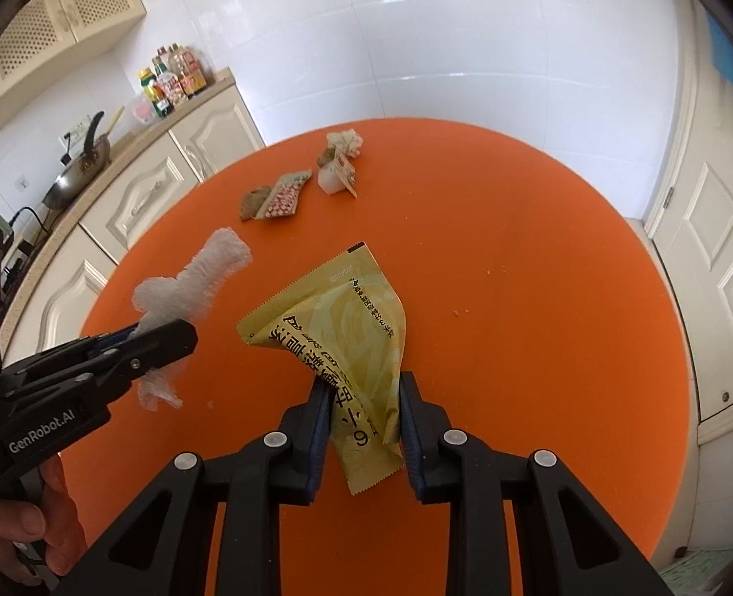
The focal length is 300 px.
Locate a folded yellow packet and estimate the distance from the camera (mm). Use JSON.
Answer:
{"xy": [354, 324], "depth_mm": 105}

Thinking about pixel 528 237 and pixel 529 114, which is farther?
pixel 529 114

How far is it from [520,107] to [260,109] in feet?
3.34

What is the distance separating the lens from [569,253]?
6.18 inches

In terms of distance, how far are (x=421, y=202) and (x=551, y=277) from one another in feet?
0.36

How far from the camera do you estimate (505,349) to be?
0.14 metres

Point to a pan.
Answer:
[77,170]

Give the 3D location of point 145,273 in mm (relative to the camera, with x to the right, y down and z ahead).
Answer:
(-246, -29, 270)

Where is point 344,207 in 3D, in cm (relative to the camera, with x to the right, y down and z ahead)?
(-1.7, -7.2, 23.2)

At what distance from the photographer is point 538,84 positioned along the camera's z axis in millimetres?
719

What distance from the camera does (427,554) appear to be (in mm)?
89

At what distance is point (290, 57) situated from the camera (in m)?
0.82

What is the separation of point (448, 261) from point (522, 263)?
46mm

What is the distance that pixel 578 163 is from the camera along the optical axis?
910 millimetres

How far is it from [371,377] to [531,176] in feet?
0.70

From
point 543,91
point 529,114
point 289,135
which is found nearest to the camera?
point 543,91

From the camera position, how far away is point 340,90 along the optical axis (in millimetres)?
924

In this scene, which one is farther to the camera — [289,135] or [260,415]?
[289,135]

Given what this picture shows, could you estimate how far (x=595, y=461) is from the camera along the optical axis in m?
0.09
